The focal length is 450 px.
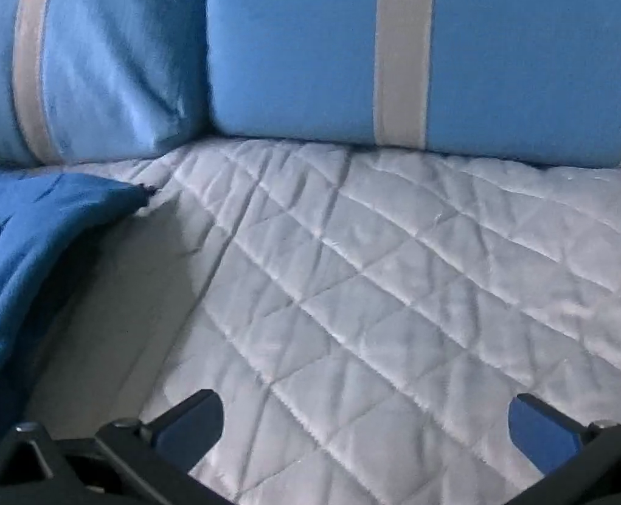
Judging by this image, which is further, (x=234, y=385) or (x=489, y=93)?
(x=489, y=93)

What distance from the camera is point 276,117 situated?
0.375m

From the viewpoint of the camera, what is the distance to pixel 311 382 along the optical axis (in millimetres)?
205

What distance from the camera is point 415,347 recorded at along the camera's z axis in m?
0.213

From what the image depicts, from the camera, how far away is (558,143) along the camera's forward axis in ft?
1.047

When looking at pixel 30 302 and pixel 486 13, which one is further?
pixel 486 13

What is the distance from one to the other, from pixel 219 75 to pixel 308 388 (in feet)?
0.931

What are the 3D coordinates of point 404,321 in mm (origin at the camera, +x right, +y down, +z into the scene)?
(48, 35, 227)

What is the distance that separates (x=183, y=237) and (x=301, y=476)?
0.188m

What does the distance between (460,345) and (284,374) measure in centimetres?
8.7

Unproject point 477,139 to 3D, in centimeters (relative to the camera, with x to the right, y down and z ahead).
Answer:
(13.0, -9.2, 33.7)

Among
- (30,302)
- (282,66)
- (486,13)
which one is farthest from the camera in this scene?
(282,66)

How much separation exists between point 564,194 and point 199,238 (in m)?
0.259

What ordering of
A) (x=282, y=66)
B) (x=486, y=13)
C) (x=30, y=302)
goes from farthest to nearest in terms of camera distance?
(x=282, y=66), (x=486, y=13), (x=30, y=302)

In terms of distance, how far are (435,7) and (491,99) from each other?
83 millimetres

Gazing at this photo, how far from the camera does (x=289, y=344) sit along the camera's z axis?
0.738 feet

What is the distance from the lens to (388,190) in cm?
32.3

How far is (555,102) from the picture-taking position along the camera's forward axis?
30.1 cm

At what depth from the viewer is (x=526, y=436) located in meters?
0.105

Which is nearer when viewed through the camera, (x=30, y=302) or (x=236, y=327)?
(x=30, y=302)

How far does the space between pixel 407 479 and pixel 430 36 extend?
293 mm

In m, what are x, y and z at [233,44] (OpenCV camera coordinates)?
(-0.068, -0.174, 0.351)

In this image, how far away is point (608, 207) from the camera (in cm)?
26.8
